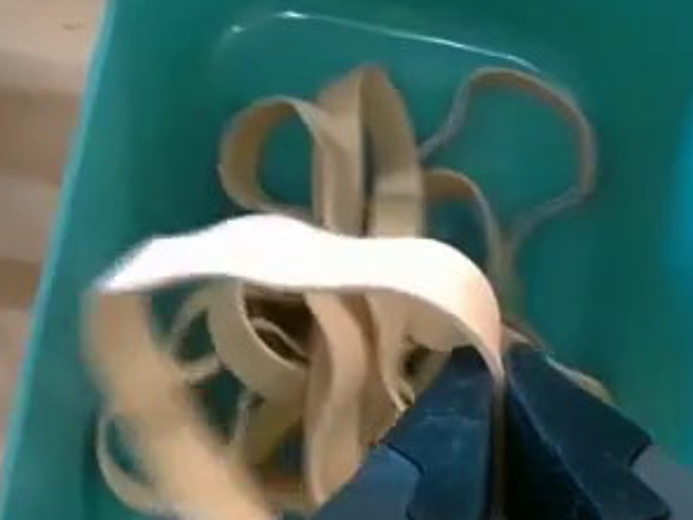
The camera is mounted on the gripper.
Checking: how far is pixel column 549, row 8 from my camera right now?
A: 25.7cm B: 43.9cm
A
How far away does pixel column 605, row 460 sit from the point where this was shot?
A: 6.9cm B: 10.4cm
A
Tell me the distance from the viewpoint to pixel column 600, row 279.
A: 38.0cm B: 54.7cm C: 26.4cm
C
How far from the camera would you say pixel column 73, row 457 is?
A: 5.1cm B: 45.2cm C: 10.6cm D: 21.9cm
D
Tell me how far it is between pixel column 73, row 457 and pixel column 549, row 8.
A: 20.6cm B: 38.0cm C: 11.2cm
A
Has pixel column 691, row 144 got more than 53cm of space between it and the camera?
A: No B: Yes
A
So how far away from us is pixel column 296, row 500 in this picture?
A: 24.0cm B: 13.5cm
A
